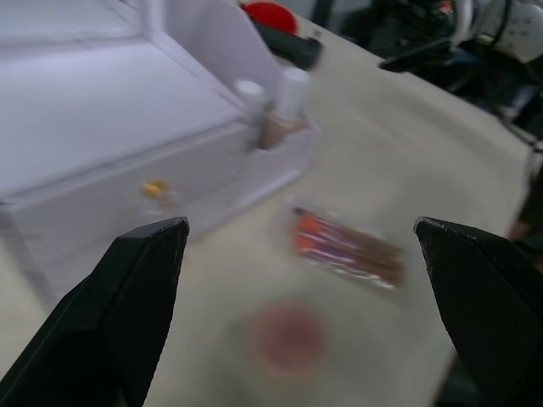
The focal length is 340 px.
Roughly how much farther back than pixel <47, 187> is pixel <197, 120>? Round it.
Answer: About 6 cm
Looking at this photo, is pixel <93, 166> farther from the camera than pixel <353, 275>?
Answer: No
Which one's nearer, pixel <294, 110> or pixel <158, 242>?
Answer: Pixel <158, 242>
